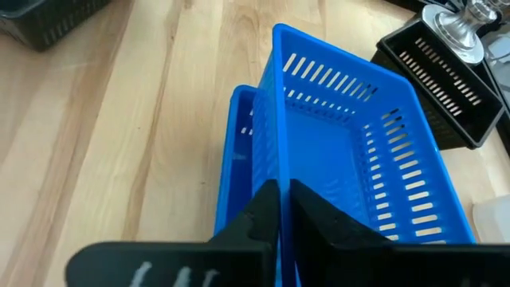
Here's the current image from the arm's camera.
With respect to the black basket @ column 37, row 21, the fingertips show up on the right side of the frame.
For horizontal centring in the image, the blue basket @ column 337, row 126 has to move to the left.
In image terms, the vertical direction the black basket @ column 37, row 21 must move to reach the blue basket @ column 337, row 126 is down.
